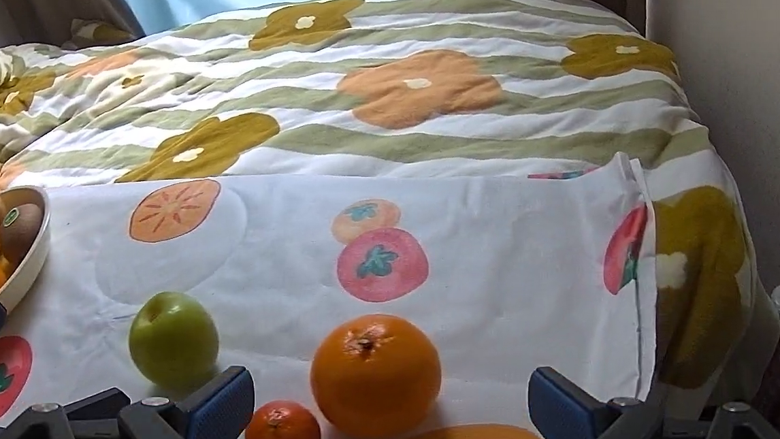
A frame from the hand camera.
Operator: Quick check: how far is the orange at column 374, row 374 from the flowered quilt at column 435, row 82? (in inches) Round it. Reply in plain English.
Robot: Straight-line distance, the orange at column 374, row 374 to the flowered quilt at column 435, row 82: 29 in.
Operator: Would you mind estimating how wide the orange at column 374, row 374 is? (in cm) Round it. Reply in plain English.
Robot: The real width of the orange at column 374, row 374 is roughly 6 cm.
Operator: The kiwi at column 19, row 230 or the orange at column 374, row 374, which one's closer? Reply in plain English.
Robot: Depth-wise, of the orange at column 374, row 374 and the kiwi at column 19, row 230, the nearer is the orange.
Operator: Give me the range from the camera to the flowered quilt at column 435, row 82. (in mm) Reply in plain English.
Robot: Looking through the camera, the flowered quilt at column 435, row 82 is about 858 mm away.
